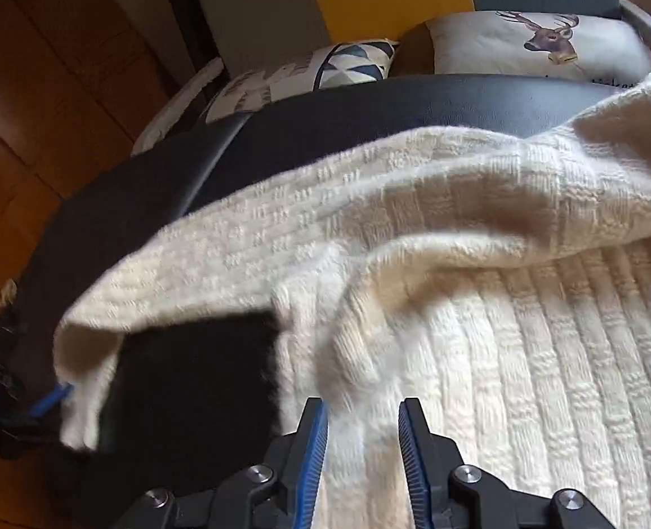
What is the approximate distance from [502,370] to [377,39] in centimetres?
81.5

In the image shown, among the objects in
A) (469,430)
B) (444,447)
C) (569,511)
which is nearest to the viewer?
(569,511)

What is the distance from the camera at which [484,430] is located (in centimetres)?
12.2

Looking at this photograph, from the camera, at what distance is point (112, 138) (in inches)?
40.15

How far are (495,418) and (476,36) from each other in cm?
70.0

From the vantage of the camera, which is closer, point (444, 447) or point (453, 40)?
point (444, 447)

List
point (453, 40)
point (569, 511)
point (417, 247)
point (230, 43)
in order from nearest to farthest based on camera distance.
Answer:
point (569, 511) < point (417, 247) < point (453, 40) < point (230, 43)

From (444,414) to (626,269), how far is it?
5.29 inches

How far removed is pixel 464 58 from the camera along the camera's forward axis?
539mm

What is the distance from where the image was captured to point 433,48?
59.8 centimetres

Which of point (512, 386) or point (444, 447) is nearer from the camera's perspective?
point (444, 447)

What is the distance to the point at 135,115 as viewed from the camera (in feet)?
3.548

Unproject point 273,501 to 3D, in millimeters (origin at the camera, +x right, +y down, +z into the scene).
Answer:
(-14, 57, 70)

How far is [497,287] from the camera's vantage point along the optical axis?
6.52 inches

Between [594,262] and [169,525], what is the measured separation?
0.221 meters

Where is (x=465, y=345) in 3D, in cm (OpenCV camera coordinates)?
(6.4, 3.6, 14.8)

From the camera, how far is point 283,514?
6.5cm

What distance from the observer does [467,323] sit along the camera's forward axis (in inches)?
6.11

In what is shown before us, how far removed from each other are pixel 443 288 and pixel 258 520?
138 mm

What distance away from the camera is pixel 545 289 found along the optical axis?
15.9 cm

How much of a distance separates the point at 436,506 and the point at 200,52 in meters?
1.161

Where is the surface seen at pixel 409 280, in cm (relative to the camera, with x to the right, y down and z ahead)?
(4.2, 0.8, 17.0)
